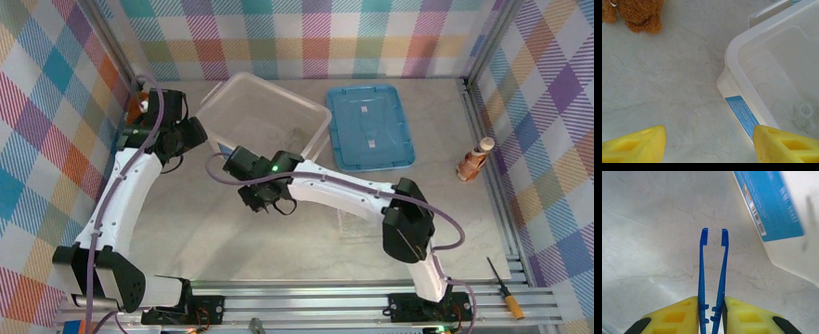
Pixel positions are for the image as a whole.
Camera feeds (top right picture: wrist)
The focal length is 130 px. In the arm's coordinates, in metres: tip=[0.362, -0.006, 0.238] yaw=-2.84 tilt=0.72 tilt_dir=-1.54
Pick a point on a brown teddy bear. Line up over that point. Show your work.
Brown teddy bear: pixel (635, 13)
Going straight down, the gripper lands at: (687, 119)
Gap right in the picture: about -0.112 m
Gap up in the picture: about 0.205 m
Picture right, in the arm's axes = (cos(yaw), sin(yaw)) = (cos(-2.84), sin(-2.84)) = (-0.955, -0.297)
Picture up, in the arm's axes = (-sin(yaw), cos(yaw)) = (0.297, -0.955)
Move = gap right * picture right + gap up * picture up = -0.112 * (-0.955, -0.297) + 0.205 * (0.297, -0.955) = (0.168, -0.163) m
New position = tip + move = (0.362, -0.006) + (0.168, -0.163) = (0.530, -0.169) m
Length of the move = sqrt(0.168^2 + (-0.163)^2) = 0.234 m
Already lined up (within 0.02 m)? 0.234 >= 0.02, so no
